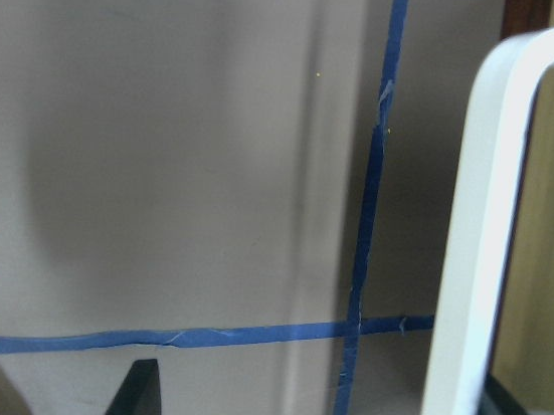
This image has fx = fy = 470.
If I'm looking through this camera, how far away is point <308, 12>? 0.24 m from the camera.
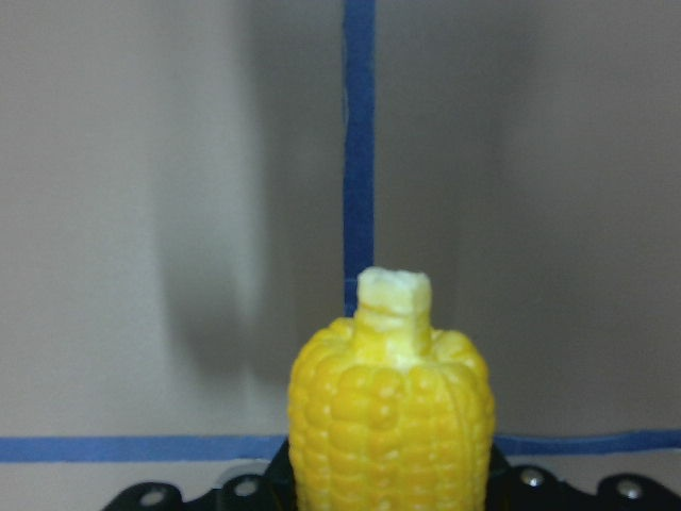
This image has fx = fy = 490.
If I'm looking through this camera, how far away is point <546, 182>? 0.16 m from the camera.
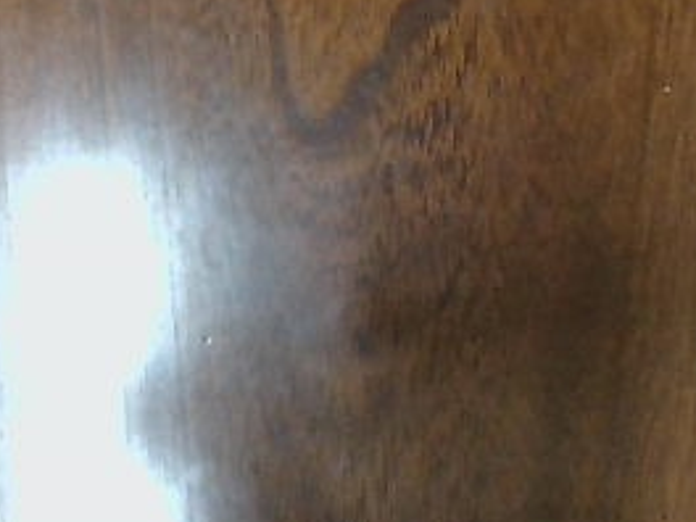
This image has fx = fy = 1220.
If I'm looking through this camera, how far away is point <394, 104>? 0.26 m from the camera.
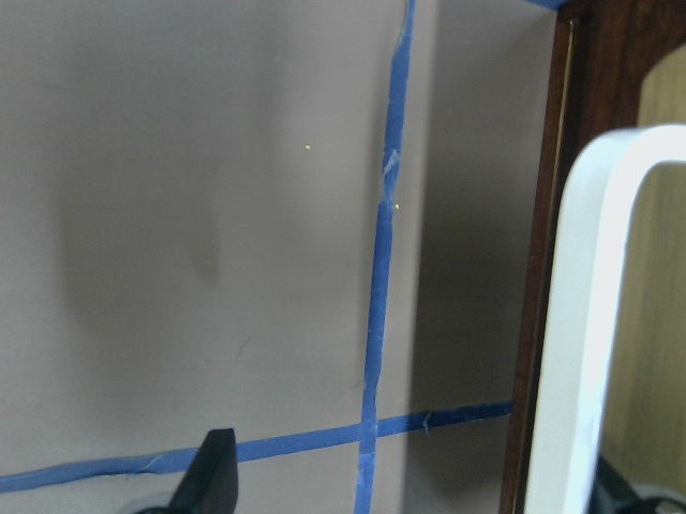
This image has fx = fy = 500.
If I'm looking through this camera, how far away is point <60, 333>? 0.20 m from the camera.
